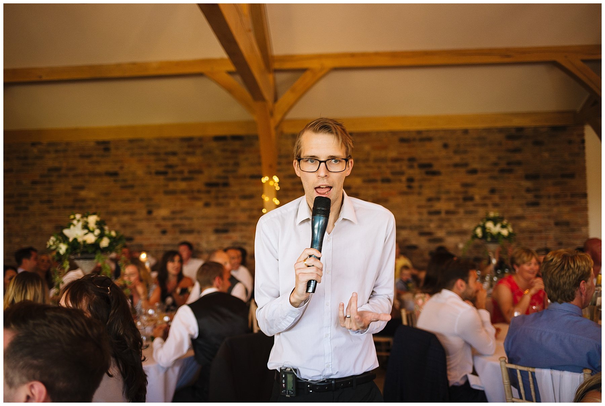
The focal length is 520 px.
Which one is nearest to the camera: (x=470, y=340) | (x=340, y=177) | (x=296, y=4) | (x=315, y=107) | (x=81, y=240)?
(x=340, y=177)

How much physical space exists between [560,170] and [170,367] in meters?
6.75

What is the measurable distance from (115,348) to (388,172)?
258 inches

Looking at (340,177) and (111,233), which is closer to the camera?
(340,177)

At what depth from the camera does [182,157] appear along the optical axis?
817cm

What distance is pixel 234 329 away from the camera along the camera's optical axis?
3.52 m

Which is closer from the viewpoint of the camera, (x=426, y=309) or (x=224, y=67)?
(x=426, y=309)

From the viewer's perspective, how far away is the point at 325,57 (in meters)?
6.70

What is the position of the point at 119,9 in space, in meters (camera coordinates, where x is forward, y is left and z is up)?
(6.14, 2.18, 2.30)

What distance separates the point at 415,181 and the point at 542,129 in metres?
2.09

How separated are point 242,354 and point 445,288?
1387 millimetres

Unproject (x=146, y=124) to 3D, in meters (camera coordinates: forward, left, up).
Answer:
(8.20, 2.47, 1.24)

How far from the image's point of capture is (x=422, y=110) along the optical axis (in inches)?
309

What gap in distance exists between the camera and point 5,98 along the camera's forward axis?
303 inches

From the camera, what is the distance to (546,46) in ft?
21.7

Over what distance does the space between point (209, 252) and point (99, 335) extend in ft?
22.0

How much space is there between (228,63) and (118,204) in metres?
3.13

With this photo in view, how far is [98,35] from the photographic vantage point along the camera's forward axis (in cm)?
645

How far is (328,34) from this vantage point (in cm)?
652

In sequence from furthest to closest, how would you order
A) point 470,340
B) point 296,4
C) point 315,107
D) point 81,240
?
point 315,107
point 296,4
point 81,240
point 470,340

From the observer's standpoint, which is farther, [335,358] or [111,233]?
[111,233]

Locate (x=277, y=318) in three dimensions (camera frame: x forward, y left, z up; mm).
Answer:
(1548, 76, -347)

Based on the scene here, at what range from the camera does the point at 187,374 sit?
3.58m
